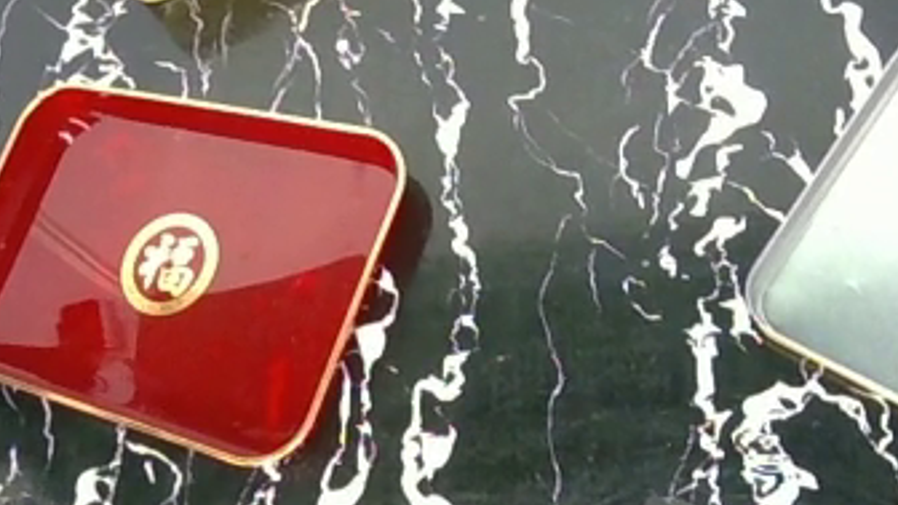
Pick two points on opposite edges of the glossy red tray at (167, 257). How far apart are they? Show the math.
Real size ≈ 16.7 cm
Edges: (110, 417), (219, 107)
Apparent size = sqrt((219 - 110)^2 + (417 - 107)^2) = 329 px
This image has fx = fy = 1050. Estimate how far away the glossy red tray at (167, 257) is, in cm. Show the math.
Distance = focal length * real size / apparent size = 1050 * 16.7 / 329 = 53.3 cm
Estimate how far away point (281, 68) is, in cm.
54.9
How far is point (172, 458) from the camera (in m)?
0.500
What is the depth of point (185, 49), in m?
0.577
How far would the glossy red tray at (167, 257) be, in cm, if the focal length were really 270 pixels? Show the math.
Distance = focal length * real size / apparent size = 270 * 16.7 / 329 = 13.7 cm
